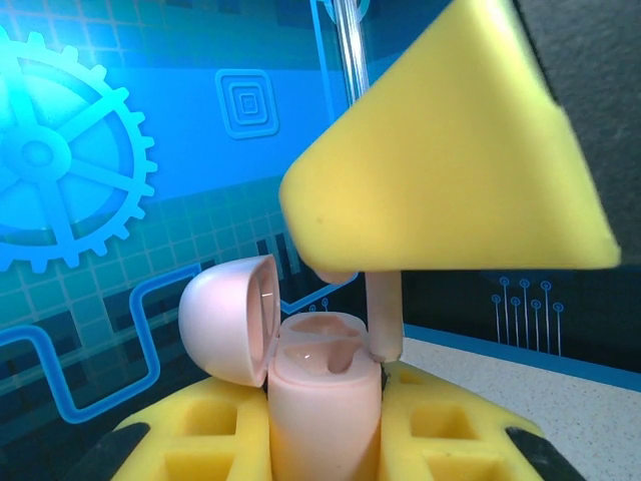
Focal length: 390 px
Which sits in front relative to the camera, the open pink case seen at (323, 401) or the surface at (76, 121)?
The open pink case seen at (323, 401)

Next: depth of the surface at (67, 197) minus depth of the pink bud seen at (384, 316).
42.8 cm

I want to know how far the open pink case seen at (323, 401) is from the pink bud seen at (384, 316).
1.8 cm

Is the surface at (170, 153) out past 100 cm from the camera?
No

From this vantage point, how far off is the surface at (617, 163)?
3.8 cm

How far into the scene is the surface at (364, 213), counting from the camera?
5.1 cm

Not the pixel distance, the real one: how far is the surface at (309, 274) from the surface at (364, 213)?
74.3 cm

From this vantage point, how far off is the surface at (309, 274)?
79.0 cm

